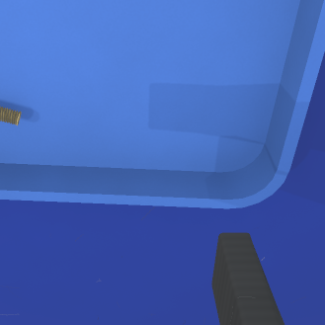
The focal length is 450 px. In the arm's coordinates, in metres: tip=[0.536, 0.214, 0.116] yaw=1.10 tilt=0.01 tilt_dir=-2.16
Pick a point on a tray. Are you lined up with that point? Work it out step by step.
Tray: pixel (96, 69)
Spot straight below the gripper: (99, 97)
Gap right in the picture ≈ 0.000 m
Gap up in the picture ≈ 0.011 m
Picture right, in the arm's axes = (cos(yaw), sin(yaw)) = (cos(1.10), sin(1.10)) = (0.454, 0.891)
Picture up, in the arm's axes = (-sin(yaw), cos(yaw)) = (-0.891, 0.454)
Move = gap right × picture right + gap up × picture up = 0.000 × (0.454, 0.891) + 0.011 × (-0.891, 0.454) = (-0.010, 0.005) m
Target = tip + move = (0.536, 0.214) + (-0.010, 0.005) = (0.526, 0.219) m
Length of the move = √((-0.010)² + 0.005²) = 0.011 m
Lined up (within 0.02 m)? 0.011 < 0.02, so yes
